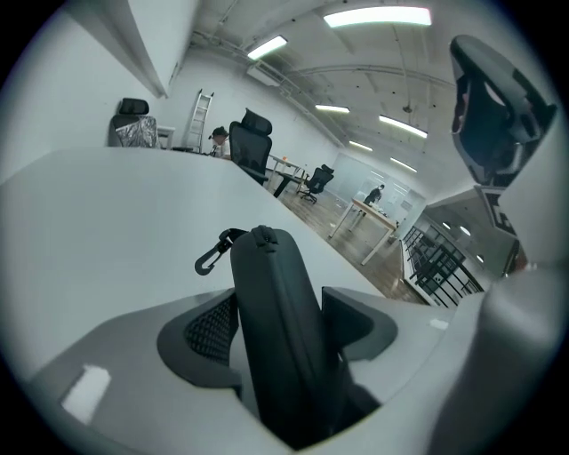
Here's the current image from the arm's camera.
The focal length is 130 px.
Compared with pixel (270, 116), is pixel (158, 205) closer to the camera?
Yes
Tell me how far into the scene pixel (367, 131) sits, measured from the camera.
Approx. 3.87 meters
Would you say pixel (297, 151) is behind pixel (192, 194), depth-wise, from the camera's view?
Yes
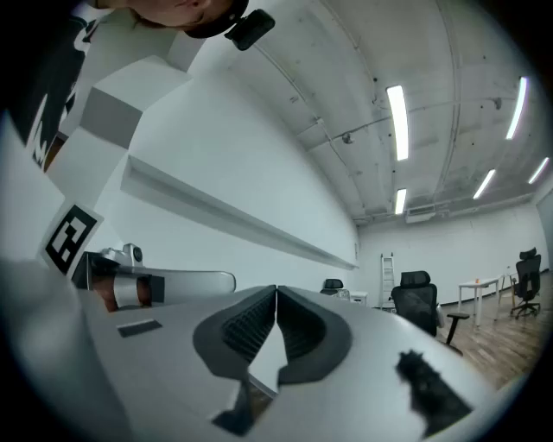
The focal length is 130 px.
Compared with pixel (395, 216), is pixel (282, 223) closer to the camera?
Yes
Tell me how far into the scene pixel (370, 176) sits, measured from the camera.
Approx. 2.51 meters
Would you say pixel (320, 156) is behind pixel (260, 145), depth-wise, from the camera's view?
Yes
